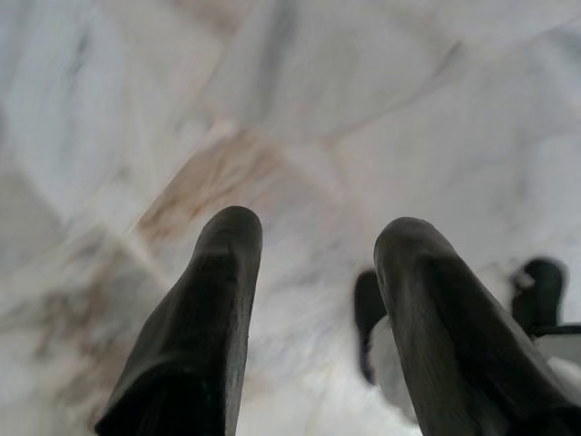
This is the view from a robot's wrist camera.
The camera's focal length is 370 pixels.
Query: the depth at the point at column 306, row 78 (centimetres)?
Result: 65.4 cm
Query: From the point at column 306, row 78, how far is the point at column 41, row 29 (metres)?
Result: 0.600 m
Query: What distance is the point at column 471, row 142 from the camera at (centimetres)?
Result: 63.1 cm
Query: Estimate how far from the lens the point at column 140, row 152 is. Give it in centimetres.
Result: 68.0 cm
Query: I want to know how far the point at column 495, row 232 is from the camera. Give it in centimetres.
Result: 62.7 cm
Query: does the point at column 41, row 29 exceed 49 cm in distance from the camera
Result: Yes
